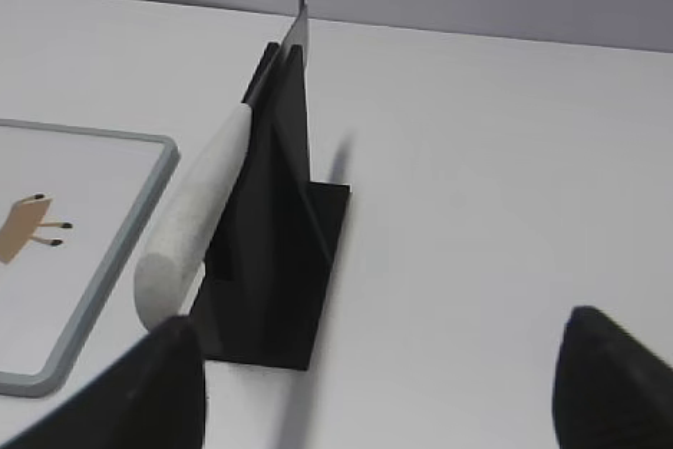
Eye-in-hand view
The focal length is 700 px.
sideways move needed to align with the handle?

Just about 0.077 m to the left.

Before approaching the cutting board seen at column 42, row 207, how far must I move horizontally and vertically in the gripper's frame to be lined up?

Move the gripper 0.226 m to the left and 0.116 m down.

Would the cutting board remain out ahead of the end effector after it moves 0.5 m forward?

nope

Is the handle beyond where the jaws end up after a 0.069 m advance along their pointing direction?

yep

